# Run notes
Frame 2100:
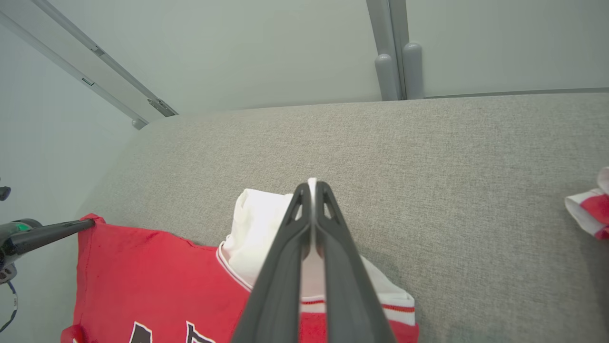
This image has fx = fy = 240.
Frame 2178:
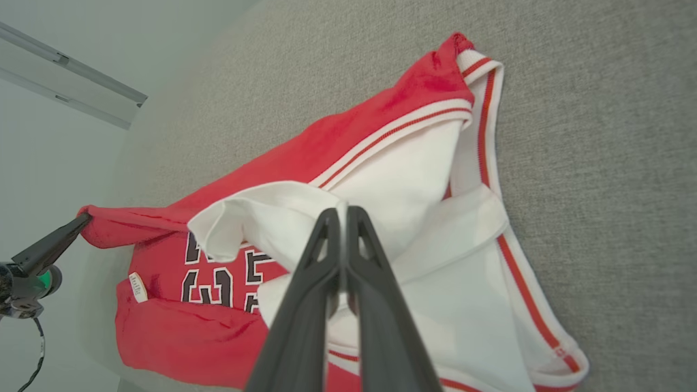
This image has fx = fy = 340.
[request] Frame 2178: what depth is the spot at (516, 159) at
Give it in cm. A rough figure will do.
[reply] 15
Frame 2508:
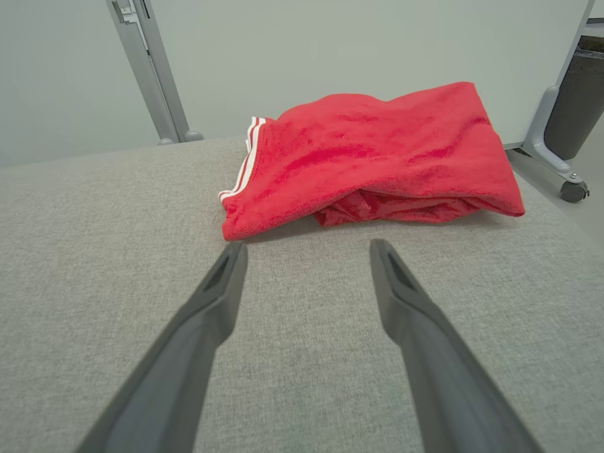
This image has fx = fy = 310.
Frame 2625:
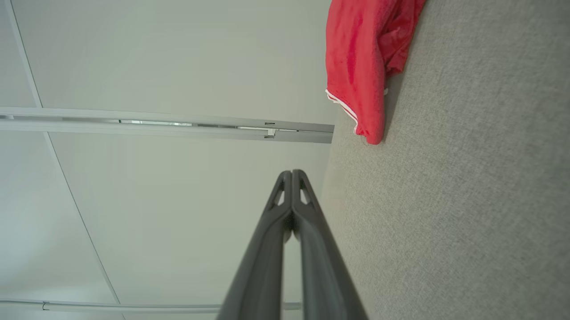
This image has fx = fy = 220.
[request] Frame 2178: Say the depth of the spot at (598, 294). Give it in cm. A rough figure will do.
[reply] 13
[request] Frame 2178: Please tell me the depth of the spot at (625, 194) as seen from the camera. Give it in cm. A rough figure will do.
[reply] 13
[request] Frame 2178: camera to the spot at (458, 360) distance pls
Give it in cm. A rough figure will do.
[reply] 13
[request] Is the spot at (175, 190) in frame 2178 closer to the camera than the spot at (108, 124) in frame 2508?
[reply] yep
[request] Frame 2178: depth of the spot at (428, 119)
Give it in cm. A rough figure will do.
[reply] 15
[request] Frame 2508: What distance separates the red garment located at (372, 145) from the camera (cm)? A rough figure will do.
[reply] 23
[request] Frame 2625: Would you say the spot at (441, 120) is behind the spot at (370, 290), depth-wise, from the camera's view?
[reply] nope
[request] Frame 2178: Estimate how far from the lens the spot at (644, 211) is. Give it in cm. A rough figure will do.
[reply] 12
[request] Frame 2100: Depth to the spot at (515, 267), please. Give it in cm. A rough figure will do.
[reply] 14
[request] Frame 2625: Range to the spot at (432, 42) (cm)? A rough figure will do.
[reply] 15
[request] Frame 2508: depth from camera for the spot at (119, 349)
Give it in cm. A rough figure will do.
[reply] 17
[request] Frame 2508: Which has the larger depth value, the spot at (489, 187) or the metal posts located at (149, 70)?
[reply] metal posts located at (149, 70)
